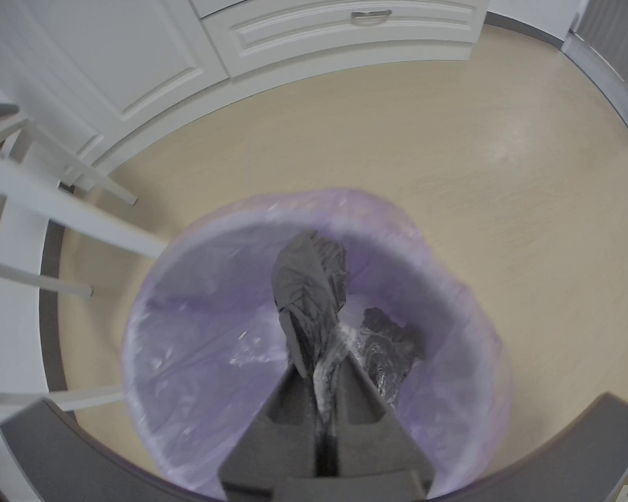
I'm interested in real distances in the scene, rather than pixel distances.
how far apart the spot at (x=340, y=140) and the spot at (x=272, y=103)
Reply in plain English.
The distance is about 0.251 m.
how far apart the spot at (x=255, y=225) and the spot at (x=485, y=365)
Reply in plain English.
The distance is about 0.144 m.
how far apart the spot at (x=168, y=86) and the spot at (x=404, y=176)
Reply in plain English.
The distance is about 0.639 m.
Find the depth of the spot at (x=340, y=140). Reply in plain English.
Somewhere near 0.407 m.
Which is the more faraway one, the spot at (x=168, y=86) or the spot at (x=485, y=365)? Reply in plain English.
I think the spot at (x=168, y=86).
